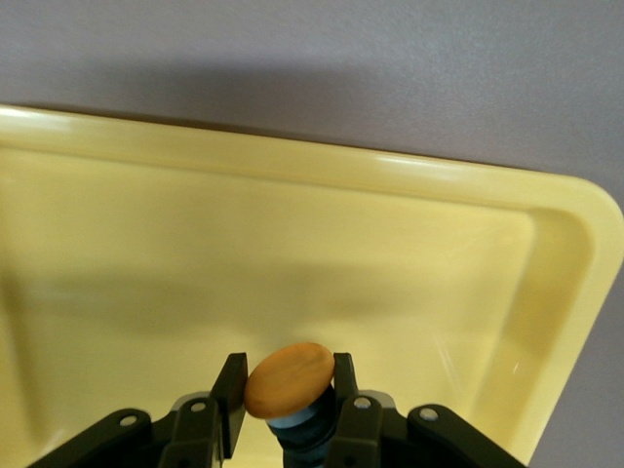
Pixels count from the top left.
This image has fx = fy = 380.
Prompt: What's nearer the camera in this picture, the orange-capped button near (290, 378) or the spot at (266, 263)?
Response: the orange-capped button near (290, 378)

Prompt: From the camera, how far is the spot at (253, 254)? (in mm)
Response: 198 millimetres

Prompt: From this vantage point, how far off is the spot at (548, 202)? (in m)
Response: 0.162 metres

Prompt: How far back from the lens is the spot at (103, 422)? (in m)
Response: 0.108 metres

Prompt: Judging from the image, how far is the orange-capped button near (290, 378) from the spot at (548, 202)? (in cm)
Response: 13.1 centimetres

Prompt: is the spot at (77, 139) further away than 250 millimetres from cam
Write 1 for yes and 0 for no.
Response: 0

